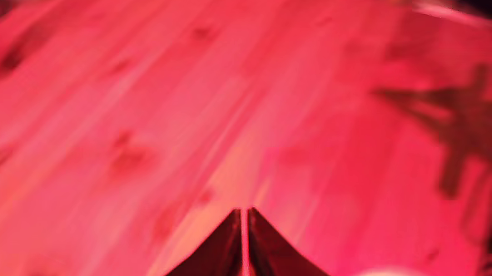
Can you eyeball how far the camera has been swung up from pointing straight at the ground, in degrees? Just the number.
35
